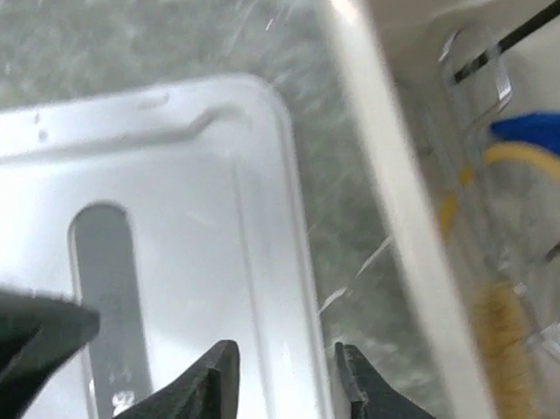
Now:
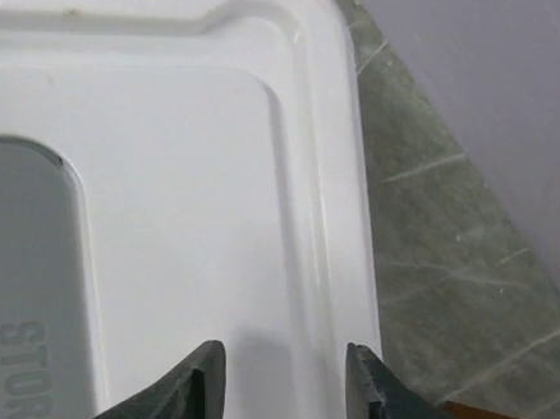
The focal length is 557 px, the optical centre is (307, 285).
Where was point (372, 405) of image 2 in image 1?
on the gripper
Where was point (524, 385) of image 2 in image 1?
out of view
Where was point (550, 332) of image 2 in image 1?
out of view
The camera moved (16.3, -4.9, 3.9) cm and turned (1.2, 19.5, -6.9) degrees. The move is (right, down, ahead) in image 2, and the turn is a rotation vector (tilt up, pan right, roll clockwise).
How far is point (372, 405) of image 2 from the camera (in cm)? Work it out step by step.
Match in image 1: it moves with the camera, so can't triangulate
Depth ≈ 10.5 cm
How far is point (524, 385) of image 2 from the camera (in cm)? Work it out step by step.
Match in image 1: out of view, so can't triangulate
Depth ≈ 39.1 cm
